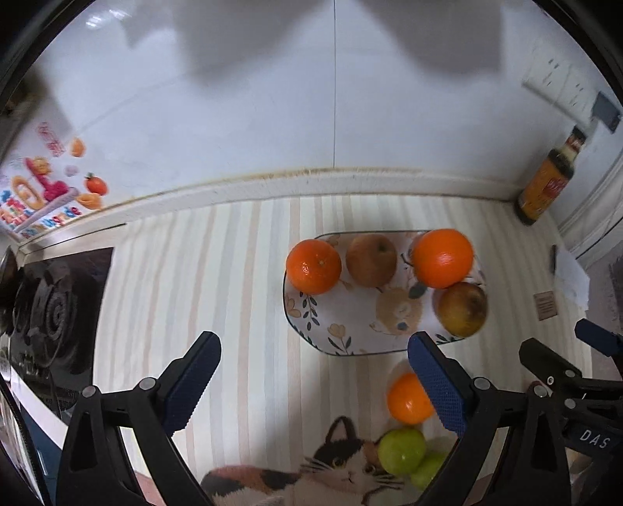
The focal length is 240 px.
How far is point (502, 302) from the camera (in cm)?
28.2
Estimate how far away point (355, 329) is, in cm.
27.4
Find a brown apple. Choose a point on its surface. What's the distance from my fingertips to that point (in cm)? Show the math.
Where the fingertips would meet: pixel (312, 327), depth ≈ 13.1 cm
Brown apple: pixel (370, 253), depth ≈ 25.2 cm
Forward = object depth - fingertip depth = 25.2 - 13.1 = 12.1 cm
Right of the fingertips ≈ 6.2 cm
Down from the fingertips ≈ -4.7 cm
Straight-line distance = √(forward² + right² + down²) = √(12.1² + 6.2² + (-4.7)²) = 14.4 cm
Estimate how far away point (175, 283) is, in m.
0.320
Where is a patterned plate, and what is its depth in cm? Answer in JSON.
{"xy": [351, 318], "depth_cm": 28.1}
